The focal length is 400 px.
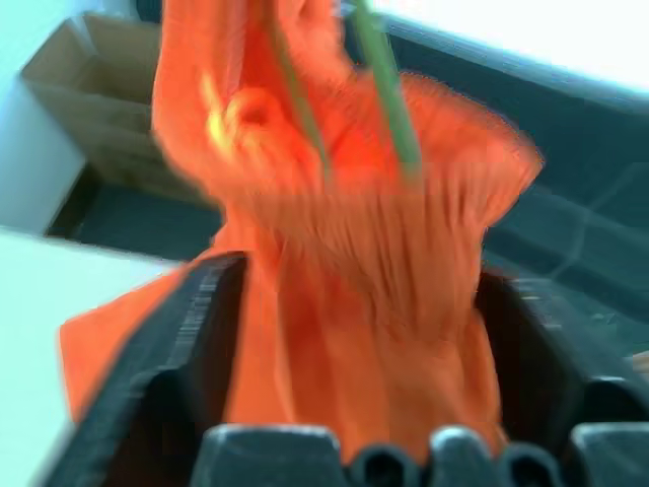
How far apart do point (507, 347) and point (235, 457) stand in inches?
2.12

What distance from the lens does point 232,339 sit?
85 millimetres

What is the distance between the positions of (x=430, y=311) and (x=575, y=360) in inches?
0.99

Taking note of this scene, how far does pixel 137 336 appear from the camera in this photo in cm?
6.7

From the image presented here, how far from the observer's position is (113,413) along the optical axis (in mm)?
60

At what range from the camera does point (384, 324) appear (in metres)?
0.081

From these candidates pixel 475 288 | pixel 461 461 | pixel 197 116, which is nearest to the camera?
pixel 461 461

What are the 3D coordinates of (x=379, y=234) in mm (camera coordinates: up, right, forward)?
(1, 11, 71)

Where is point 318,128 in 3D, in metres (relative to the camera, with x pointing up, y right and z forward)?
(0.031, 0.000, 0.109)

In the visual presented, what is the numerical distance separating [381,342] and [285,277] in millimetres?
30

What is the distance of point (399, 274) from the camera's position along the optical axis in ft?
0.243

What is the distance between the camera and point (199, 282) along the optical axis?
0.078 metres

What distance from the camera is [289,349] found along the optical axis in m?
0.107

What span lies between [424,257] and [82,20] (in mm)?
1098

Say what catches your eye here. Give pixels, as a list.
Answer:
- wire hanger (390, 96)

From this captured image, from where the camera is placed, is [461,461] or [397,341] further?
[397,341]

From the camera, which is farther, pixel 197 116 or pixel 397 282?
pixel 197 116

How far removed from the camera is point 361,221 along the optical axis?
0.069 meters
